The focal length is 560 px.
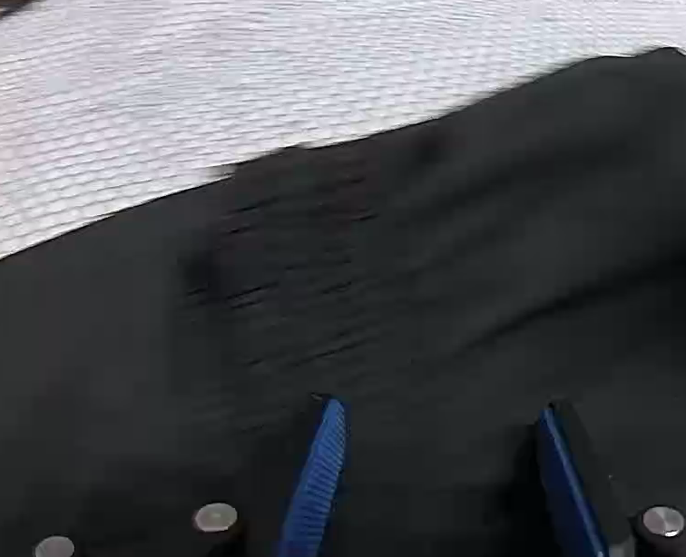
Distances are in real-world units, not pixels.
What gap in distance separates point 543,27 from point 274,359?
0.725 feet

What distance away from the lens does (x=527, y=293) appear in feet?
0.511

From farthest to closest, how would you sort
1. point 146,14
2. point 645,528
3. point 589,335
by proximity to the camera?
point 146,14 → point 589,335 → point 645,528

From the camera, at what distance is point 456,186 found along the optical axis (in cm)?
17.5

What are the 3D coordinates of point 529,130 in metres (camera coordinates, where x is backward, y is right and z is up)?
(-0.184, 0.064, 0.052)

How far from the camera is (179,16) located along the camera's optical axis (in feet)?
0.841

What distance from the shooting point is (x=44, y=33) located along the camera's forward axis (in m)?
0.253

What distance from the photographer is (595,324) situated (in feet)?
0.496

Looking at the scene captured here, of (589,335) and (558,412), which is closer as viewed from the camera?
(558,412)

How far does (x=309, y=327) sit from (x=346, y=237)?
1.24 inches

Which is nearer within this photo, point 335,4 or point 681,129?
point 681,129

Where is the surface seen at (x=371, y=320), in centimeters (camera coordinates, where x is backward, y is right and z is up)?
(-15.4, 0.8, -1.2)

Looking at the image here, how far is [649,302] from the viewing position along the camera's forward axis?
154 millimetres

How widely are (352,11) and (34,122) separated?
15.9 cm

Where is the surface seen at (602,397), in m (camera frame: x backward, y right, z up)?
(-0.137, 0.069, -0.033)

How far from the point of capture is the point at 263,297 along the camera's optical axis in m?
0.158

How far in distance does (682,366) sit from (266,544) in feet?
0.424

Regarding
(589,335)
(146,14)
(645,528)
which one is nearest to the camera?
(645,528)

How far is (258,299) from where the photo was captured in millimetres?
158

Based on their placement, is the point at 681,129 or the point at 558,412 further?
the point at 681,129

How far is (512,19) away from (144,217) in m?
0.205

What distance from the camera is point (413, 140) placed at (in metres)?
0.186
